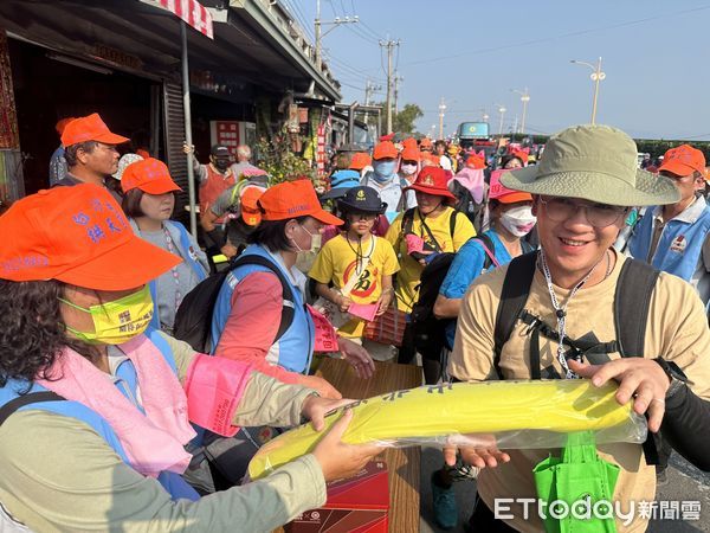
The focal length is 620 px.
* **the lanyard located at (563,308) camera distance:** 126.7 cm
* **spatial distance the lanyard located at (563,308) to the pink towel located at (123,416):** 87.4 cm
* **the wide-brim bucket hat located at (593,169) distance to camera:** 120.3 cm
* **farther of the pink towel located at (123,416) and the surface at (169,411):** the surface at (169,411)
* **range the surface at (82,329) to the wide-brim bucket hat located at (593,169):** 100.9 cm
